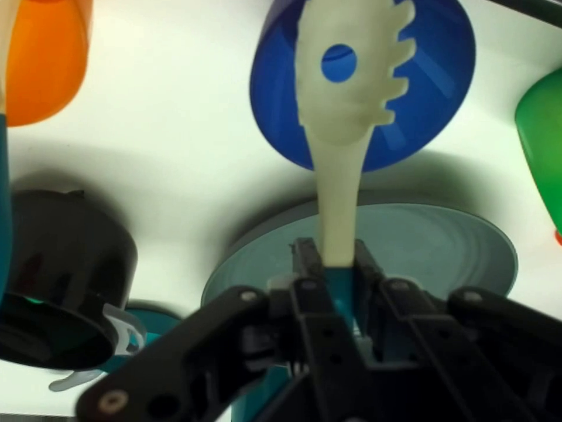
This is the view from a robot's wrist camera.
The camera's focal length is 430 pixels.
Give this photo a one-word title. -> Kitchenware
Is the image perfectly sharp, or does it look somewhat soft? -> It looks somewhat soft, with some blur.
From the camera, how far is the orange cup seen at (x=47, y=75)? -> approximately 0.153 m
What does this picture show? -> A black robotic gripper holds a pale, toothed utensil with a hole in its head above a white surface with colourful cups and a grey-green dish.
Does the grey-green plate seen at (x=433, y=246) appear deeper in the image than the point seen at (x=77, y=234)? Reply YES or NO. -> YES
